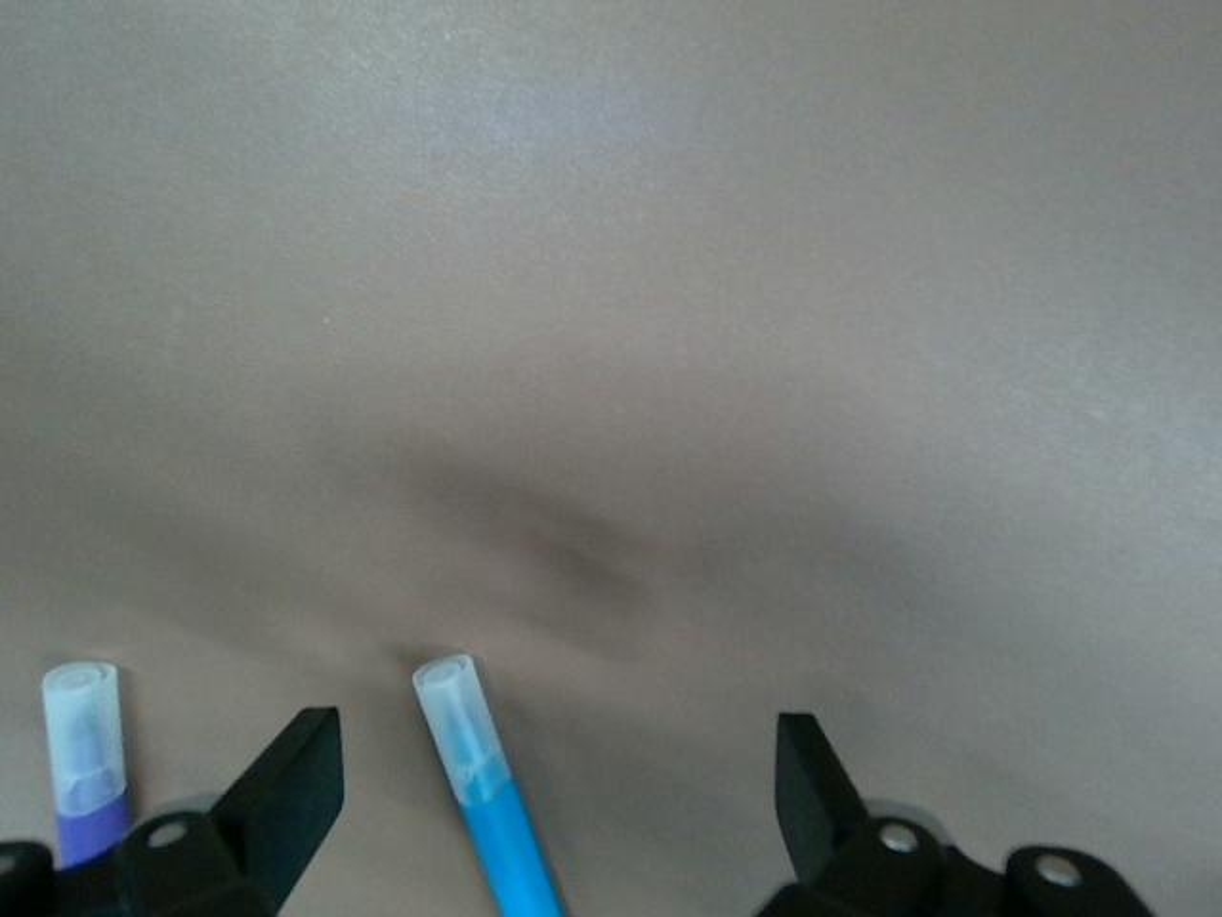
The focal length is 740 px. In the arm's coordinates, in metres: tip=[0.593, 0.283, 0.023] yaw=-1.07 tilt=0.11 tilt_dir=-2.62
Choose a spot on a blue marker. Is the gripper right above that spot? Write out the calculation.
Blue marker: at (447, 688)
Spot straight below the gripper: (572, 669)
Offset right in the picture ≈ -0.031 m
Offset up in the picture ≈ -0.001 m
Picture right, in the arm's axes = (cos(yaw), sin(yaw)) = (cos(-1.07), sin(-1.07)) = (0.480, -0.877)
Picture up, in the arm's axes = (-sin(yaw), cos(yaw)) = (0.877, 0.480)
Move = offset right × picture right + offset up × picture up = -0.031 × (0.480, -0.877) + (-0.001) × (0.877, 0.480) = (-0.016, 0.027) m
Target = tip + move = (0.593, 0.283) + (-0.016, 0.027) = (0.577, 0.310) m
Distance to move = √((-0.016)² + 0.027²) = 0.031 m
Lined up (within 0.02 m)? 0.031 ≥ 0.02, so no
